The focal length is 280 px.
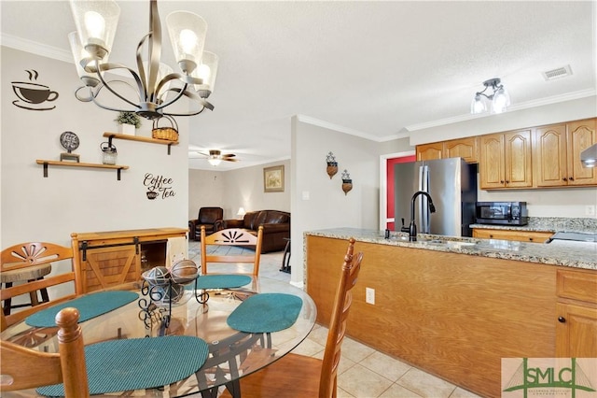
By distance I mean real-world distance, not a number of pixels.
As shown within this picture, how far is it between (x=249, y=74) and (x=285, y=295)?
210cm

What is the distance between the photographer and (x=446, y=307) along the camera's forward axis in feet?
6.09

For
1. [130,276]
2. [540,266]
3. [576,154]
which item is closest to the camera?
[540,266]

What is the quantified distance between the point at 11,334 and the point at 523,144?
4.71 metres

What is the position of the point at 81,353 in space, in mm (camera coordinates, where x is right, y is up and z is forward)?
(-378, -269, 482)

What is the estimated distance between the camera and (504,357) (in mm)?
1619

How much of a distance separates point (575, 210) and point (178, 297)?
4.37 metres

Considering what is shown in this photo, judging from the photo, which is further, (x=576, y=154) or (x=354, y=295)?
(x=576, y=154)

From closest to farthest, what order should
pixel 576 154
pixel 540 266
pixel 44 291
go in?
pixel 540 266, pixel 44 291, pixel 576 154

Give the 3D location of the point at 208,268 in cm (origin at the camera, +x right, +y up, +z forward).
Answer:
(-151, -116, 462)

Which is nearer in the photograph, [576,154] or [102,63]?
[102,63]

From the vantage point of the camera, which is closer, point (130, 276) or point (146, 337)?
point (146, 337)

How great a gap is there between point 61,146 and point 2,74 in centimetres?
59

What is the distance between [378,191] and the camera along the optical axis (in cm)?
525

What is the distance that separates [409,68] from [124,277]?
3.08 metres

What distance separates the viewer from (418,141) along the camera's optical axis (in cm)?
436

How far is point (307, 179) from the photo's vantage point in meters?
3.98

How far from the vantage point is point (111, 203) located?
2521mm

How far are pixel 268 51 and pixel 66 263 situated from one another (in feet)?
7.95

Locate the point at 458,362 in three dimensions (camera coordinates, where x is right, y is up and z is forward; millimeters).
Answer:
(1040, -1064, 1796)

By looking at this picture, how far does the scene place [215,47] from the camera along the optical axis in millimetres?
2174

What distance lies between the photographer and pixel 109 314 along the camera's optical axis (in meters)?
1.23

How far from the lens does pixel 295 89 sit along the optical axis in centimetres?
300
